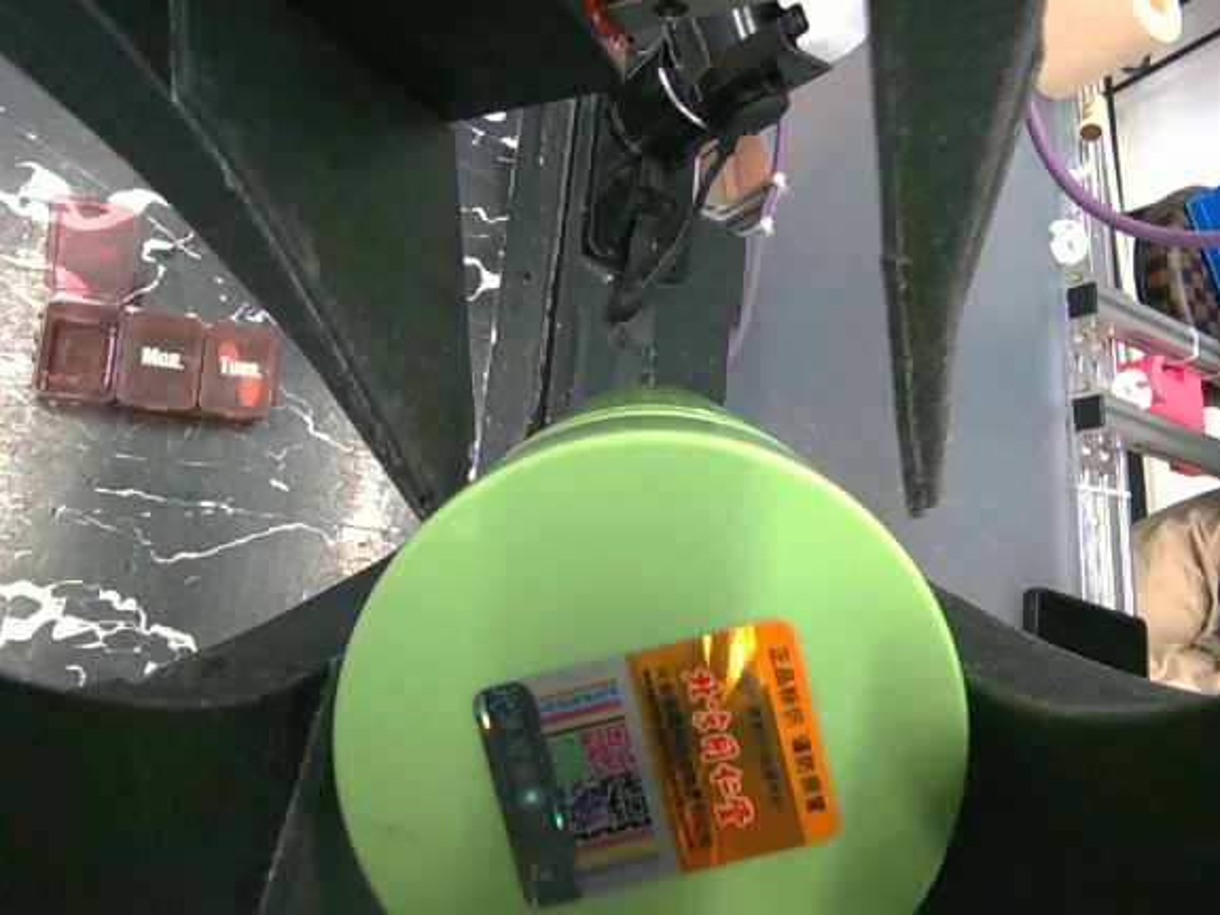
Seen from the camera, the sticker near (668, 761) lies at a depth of 6.3 centimeters.
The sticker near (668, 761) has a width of 2.5 centimeters.
